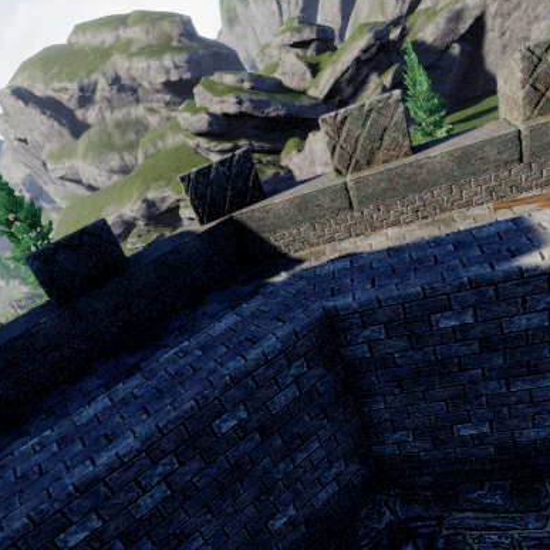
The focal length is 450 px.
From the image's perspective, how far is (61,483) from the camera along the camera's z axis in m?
3.39

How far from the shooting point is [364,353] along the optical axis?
4687mm

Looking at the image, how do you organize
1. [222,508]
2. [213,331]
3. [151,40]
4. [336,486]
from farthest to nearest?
[151,40] > [336,486] > [213,331] > [222,508]

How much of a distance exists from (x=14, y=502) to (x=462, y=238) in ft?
15.5

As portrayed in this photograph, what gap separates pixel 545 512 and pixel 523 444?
206 centimetres

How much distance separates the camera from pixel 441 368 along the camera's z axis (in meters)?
4.63

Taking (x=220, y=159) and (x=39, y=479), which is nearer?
(x=39, y=479)

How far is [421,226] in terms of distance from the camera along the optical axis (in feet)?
25.9

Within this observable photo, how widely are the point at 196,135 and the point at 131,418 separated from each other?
6048 centimetres

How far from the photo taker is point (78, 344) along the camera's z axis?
288 inches

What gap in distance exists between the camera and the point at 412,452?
17.2ft

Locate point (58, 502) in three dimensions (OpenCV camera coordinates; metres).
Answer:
(-1.68, 1.77, 3.35)

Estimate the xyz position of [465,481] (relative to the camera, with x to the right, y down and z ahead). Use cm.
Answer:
(236, 257, 543)

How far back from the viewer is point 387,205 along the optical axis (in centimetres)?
804

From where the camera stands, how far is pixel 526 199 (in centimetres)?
731

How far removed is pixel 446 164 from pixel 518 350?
407cm

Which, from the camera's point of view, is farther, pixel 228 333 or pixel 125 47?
pixel 125 47

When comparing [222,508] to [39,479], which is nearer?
[39,479]

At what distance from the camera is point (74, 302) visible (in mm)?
7221

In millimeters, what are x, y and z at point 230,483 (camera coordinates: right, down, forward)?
(-432, 2043, 4233)

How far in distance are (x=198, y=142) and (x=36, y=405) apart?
58.5 metres

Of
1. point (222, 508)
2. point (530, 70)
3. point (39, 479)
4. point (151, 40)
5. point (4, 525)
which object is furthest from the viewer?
point (151, 40)

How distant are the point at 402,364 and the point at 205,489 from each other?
2341 millimetres
